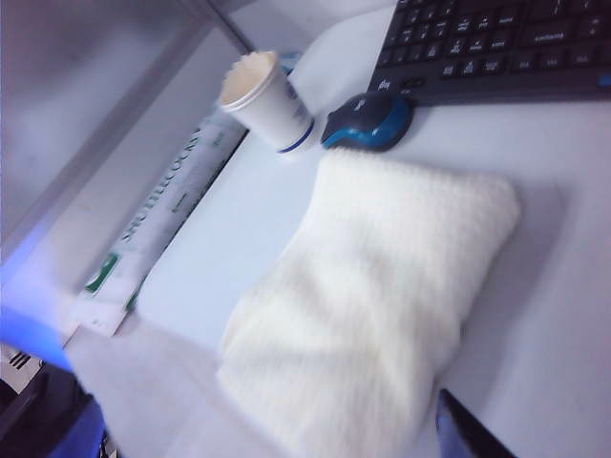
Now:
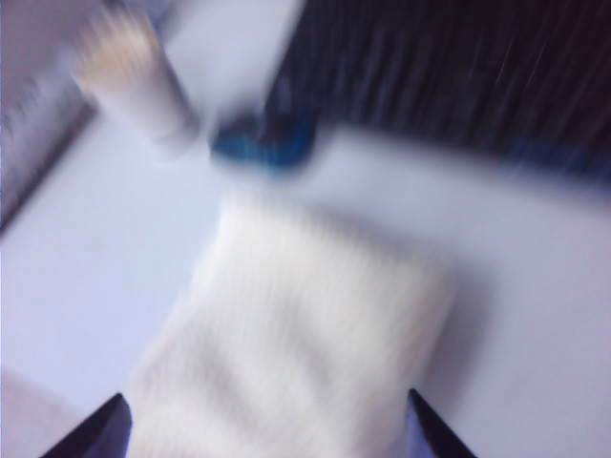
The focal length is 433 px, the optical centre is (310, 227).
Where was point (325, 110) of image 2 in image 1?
[419, 85]
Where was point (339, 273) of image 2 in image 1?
[425, 208]
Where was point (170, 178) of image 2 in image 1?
[294, 176]
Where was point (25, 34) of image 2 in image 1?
[192, 94]
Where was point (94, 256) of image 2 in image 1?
[237, 244]
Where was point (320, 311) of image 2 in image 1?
[408, 243]
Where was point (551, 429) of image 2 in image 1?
out of view
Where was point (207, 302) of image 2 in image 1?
[315, 254]
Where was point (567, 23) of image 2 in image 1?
out of view
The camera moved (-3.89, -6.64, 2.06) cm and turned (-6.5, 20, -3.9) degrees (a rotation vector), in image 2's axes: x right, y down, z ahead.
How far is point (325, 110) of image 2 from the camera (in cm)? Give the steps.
Match in image 1: (419, 85)
Lens distortion: small
Without the rotation = (419, 85) rotated by (6.5, -20, 3.9) degrees = (278, 36)
Shift in y = 36 - 110 = -74 px
Pixels from centre = 36 - 227 = -191 px
Depth = (focal length * move down - pixels from centre * move ahead) / shift = (433 * (-6.64) - (-191) * 2.06) / (-74) = (-2875.12 - (-393.46)) / (-74) = -2481.66 / (-74) = 33.5 cm
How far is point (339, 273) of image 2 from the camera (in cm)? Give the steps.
Match in image 1: (425, 208)
Lens distortion: small
Without the rotation = (425, 208) rotated by (6.5, -20, 3.9) degrees = (274, 162)
Shift in y = 162 - 273 = -111 px
Pixels from centre = 162 - 227 = -65 px
Depth = (focal length * move down - pixels from centre * move ahead) / shift = (433 * (-6.64) - (-65) * 2.06) / (-111) = (-2875.12 - (-133.9)) / (-111) = -2741.22 / (-111) = 24.7 cm
